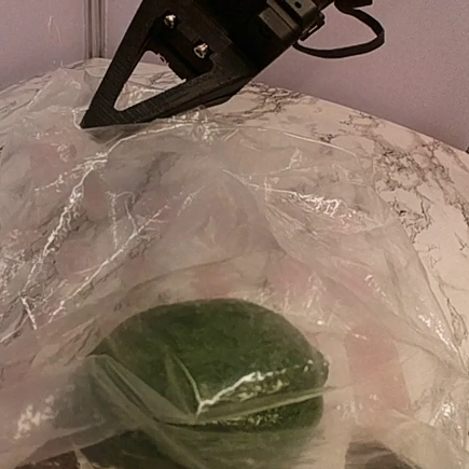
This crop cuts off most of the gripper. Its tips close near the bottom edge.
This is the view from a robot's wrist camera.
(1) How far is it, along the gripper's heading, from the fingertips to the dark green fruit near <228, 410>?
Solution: 18mm
